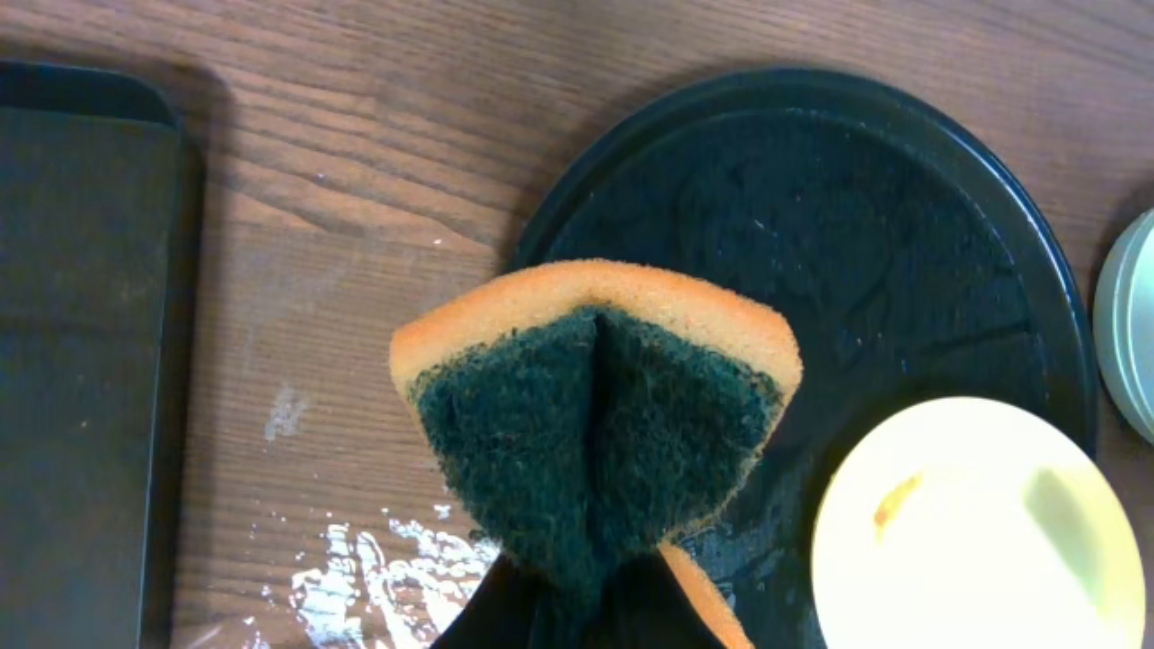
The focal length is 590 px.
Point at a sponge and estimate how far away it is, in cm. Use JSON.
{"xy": [599, 377], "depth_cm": 6.9}
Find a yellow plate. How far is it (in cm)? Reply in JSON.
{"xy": [976, 548], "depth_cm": 33.2}
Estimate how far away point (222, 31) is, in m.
0.274
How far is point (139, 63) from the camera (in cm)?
26.6
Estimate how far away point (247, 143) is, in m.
0.274
